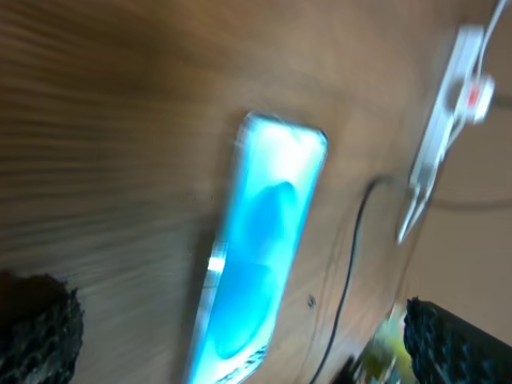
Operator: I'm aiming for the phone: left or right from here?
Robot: To reach the phone, the hand has to go right.
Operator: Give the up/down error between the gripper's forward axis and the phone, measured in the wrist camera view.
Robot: The up/down offset of the phone from the tool axis, in the end effector's frame, is 2.2 centimetres up.
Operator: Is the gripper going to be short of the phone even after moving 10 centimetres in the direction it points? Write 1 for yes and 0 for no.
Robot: 0
